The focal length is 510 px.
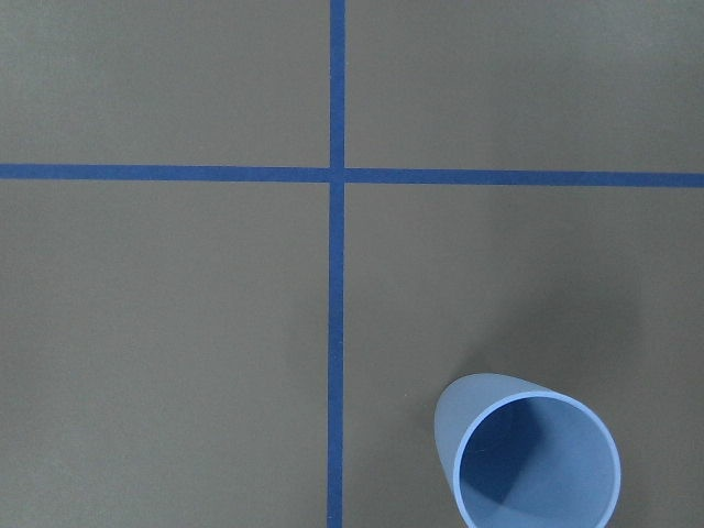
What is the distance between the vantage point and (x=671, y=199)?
0.35 metres

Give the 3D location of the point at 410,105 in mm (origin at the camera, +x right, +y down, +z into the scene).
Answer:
(40, -110, 348)

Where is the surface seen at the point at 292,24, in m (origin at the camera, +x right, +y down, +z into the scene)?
(-0.041, -0.164, 0.346)

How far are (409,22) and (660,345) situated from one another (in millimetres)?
280

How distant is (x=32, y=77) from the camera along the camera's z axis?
33.8cm

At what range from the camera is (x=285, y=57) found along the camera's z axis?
34.5 cm

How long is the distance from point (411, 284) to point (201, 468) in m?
0.18

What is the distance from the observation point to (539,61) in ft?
1.16

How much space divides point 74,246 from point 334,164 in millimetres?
180

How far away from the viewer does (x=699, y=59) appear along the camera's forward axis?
0.36m

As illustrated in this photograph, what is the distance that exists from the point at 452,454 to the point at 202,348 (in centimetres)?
17.9

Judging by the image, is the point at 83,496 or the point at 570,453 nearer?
the point at 570,453

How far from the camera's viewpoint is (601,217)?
35.1 cm

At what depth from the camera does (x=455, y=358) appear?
1.128 feet

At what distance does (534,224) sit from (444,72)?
0.12 metres

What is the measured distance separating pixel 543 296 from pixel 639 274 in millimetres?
69

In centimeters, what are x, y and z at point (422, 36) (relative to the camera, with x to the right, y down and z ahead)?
(4.8, -15.7, 35.0)

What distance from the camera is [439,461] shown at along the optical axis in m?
0.34

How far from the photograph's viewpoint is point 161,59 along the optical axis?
342 millimetres

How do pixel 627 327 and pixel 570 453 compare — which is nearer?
pixel 570 453

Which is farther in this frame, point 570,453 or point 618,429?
point 618,429
